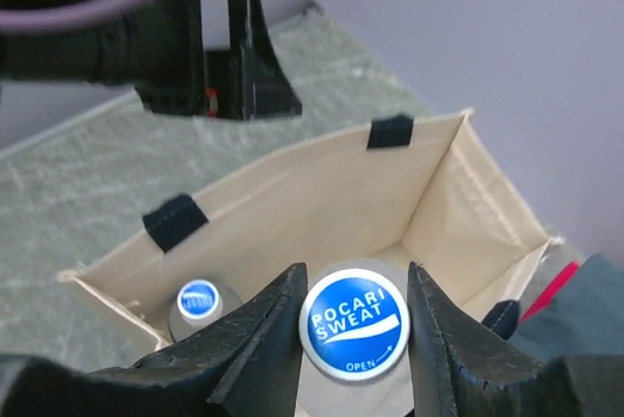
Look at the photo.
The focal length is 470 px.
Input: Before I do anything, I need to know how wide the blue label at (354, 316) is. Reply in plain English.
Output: The blue label at (354, 316) is roughly 0.025 m across.
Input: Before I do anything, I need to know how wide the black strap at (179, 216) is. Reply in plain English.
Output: The black strap at (179, 216) is roughly 0.036 m across.
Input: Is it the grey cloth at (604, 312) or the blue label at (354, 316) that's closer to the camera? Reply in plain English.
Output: Measured from the camera, the closer of the grey cloth at (604, 312) and the blue label at (354, 316) is the blue label.
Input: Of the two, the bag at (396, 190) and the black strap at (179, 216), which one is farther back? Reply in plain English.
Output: Of the bag at (396, 190) and the black strap at (179, 216), the one sitting further away is the bag.
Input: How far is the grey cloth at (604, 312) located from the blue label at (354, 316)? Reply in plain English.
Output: The actual distance between the grey cloth at (604, 312) and the blue label at (354, 316) is close to 0.533 m.
